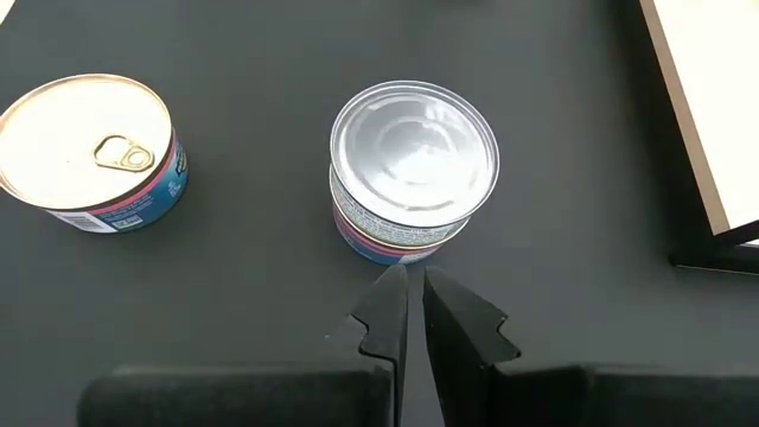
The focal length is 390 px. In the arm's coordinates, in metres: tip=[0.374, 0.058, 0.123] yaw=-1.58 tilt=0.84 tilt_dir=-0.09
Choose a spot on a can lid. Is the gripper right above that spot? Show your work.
Can lid: at (415, 147)
Where the gripper would land: (379, 347)
Offset right in the image ≈ 0.011 m
Offset up in the image ≈ 0.085 m
Image right, in the arm's axes = (cos(yaw), sin(yaw)) = (cos(-1.58), sin(-1.58)) = (-0.009, -1.000)
Image up, in the arm's axes = (-sin(yaw), cos(yaw)) = (1.000, -0.009)
Move = offset right · image right + offset up · image up = 0.011 · (-0.009, -1.000) + 0.085 · (1.000, -0.009) = (0.085, -0.012) m
Target = tip + move = (0.374, 0.058) + (0.085, -0.012) = (0.459, 0.046) m
Length of the move = √(0.085² + (-0.012)²) = 0.086 m
Lined up (within 0.02 m)? 0.086 ≥ 0.02, so no
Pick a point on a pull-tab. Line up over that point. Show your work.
Pull-tab: at (120, 154)
Where the gripper would land: (379, 347)
Offset right in the image ≈ -0.144 m
Offset up in the image ≈ 0.089 m
Image right, in the arm's axes = (cos(yaw), sin(yaw)) = (cos(-1.58), sin(-1.58)) = (-0.009, -1.000)
Image up, in the arm's axes = (-sin(yaw), cos(yaw)) = (1.000, -0.009)
Move = offset right · image right + offset up · image up = -0.144 · (-0.009, -1.000) + 0.089 · (1.000, -0.009) = (0.090, 0.143) m
Target = tip + move = (0.374, 0.058) + (0.090, 0.143) = (0.464, 0.201) m
Length of the move = √(0.090² + 0.143²) = 0.169 m
Lined up to begin with (within 0.02 m)? 0.169 ≥ 0.02, so no
